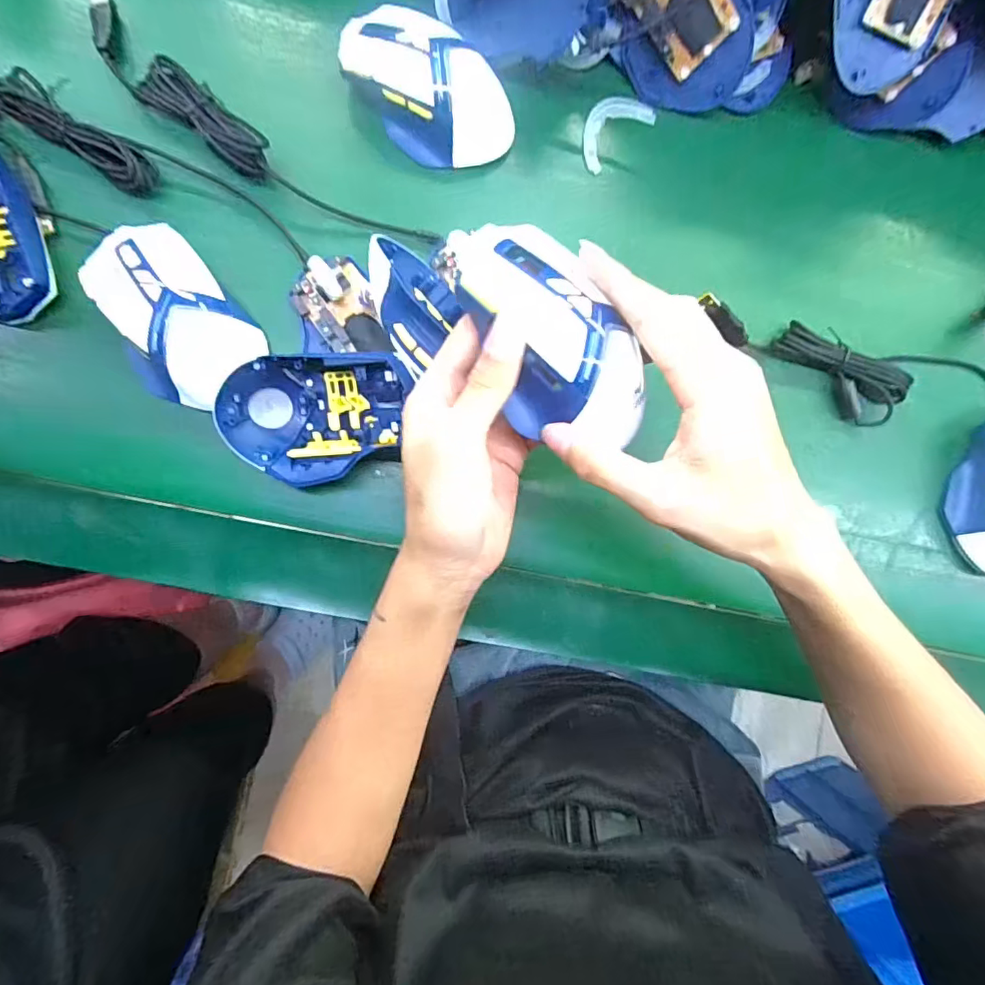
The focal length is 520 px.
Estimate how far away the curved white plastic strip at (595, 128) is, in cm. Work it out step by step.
Edge pixels: (585, 167), (652, 107)
Physical size ≈ 6.4 cm
Size in the image = √((652 − 585)² + (167 − 107)²) = 90 px
Depth = focal length × physical size / size in the image = 520 × 6.4 / 90 = 37.0 cm
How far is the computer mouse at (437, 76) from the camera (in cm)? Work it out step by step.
Edge pixels: (373, 10), (485, 165)
Physical size ≈ 12.5 cm
Size in the image = √((485 − 373)² + (165 − 10)²) = 191 px
Depth = focal length × physical size / size in the image = 520 × 12.5 / 191 = 34.0 cm
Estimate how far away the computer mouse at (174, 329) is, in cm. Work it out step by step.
Edge pixels: (104, 237), (225, 382)
Physical size ≈ 11.3 cm
Size in the image = √((225 − 104)² + (382 − 237)²) = 189 px
Depth = focal length × physical size / size in the image = 520 × 11.3 / 189 = 31.1 cm
